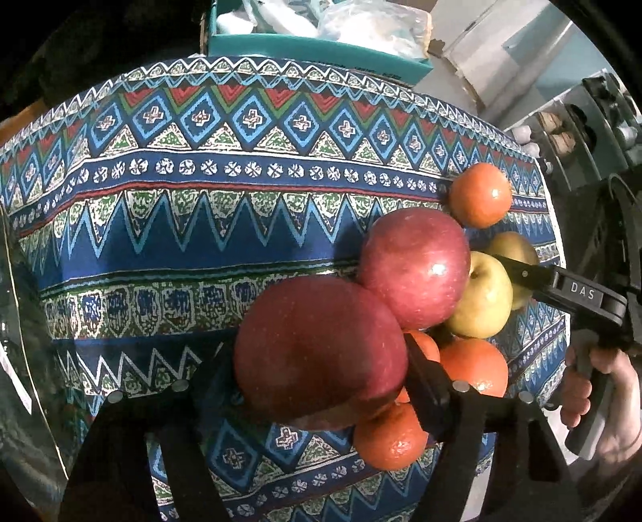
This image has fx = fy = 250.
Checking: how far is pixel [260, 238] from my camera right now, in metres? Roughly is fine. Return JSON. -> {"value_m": 0.14}
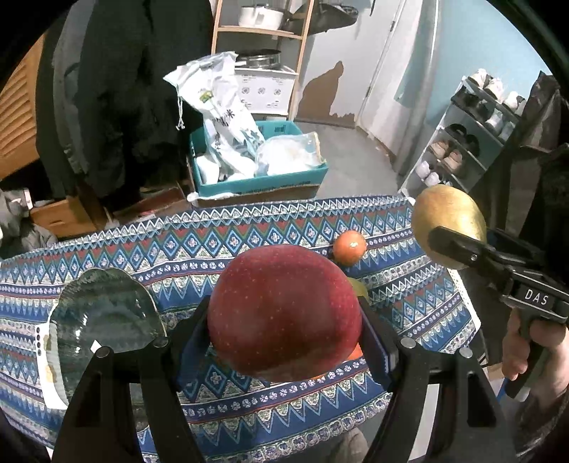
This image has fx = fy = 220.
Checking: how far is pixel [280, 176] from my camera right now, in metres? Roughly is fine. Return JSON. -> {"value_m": 0.52}
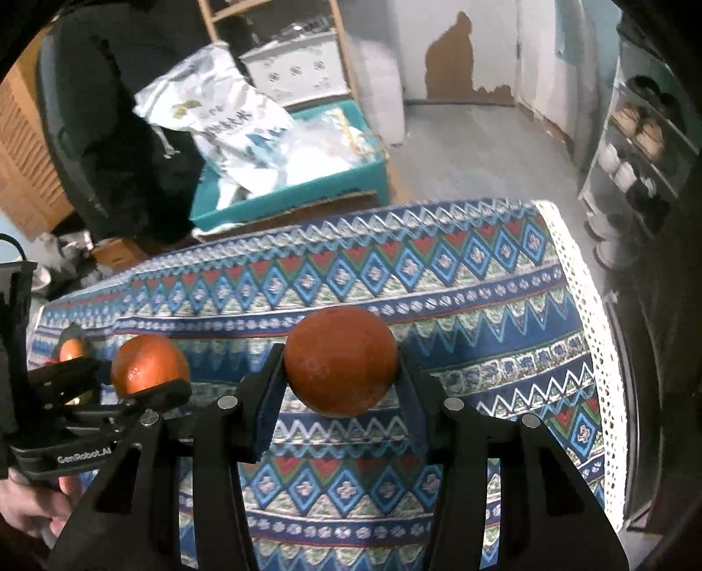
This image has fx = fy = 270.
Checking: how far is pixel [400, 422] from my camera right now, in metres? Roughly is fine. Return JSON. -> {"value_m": 0.20}
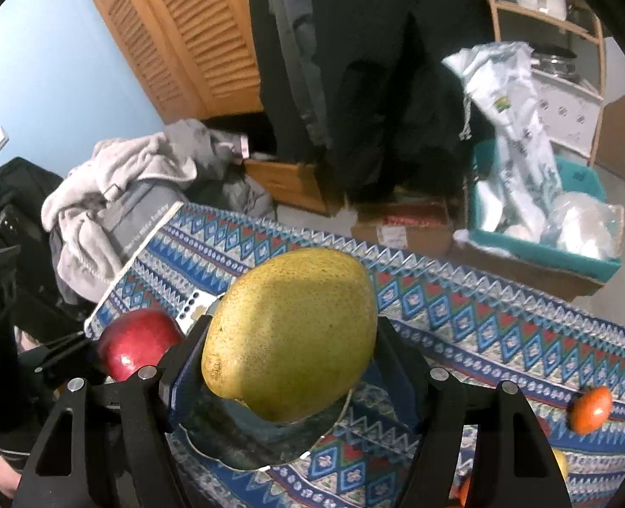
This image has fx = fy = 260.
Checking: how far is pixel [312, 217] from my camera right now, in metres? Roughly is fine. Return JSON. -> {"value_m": 0.98}
